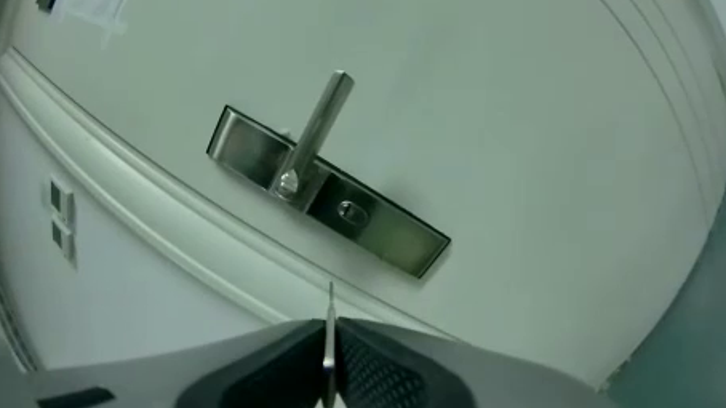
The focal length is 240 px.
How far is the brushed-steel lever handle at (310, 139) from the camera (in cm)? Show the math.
Actual size: about 13.3 cm
Edges: (281, 198), (344, 72)
Apparent size = sqrt((344 - 281)^2 + (198 - 72)^2) = 141 px
Depth = focal length * actual size / apparent size = 240 * 13.3 / 141 = 22.6 cm
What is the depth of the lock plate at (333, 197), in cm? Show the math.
Actual size: about 6.8 cm
Edges: (312, 218), (340, 169)
Apparent size = sqrt((340 - 312)^2 + (218 - 169)^2) = 56 px
Depth = focal length * actual size / apparent size = 240 * 6.8 / 56 = 29.1 cm
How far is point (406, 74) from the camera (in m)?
0.25
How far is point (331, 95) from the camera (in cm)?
20.1
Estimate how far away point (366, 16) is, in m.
0.23
